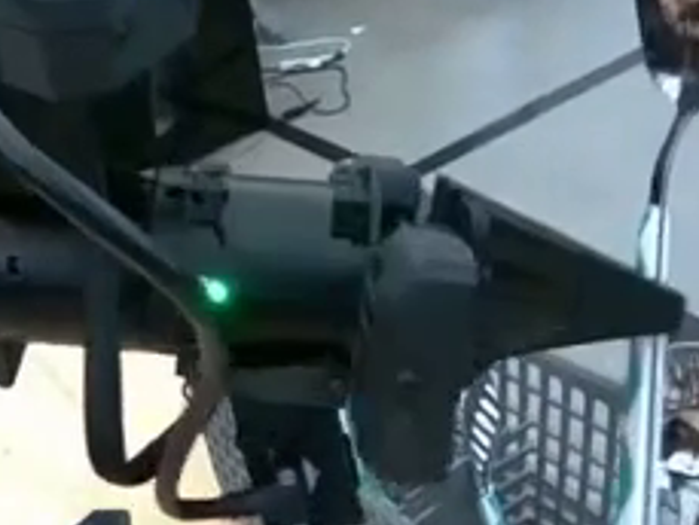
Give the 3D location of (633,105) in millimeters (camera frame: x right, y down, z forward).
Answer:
(699, -387, 2702)

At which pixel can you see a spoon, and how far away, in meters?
[670, 38], 0.288 meters

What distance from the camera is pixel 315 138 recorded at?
9.110 ft

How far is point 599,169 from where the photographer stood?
245.2 cm

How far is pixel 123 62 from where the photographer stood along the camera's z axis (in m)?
0.245

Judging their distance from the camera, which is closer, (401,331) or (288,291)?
(401,331)

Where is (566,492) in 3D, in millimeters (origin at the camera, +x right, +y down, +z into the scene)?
(93, 101, 440)

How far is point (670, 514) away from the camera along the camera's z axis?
1.141 feet

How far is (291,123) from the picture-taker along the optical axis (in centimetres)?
287.4

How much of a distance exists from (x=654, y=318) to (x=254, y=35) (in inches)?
101.73

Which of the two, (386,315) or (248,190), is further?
(248,190)

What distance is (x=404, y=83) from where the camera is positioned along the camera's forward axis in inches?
117.69

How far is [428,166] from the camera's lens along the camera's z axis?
8.428 feet

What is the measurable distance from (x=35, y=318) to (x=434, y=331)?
0.418 feet

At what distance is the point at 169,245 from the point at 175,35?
0.193 ft

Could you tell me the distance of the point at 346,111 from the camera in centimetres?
288.4

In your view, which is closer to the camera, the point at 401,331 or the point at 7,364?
the point at 401,331

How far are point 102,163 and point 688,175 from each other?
228.3 cm
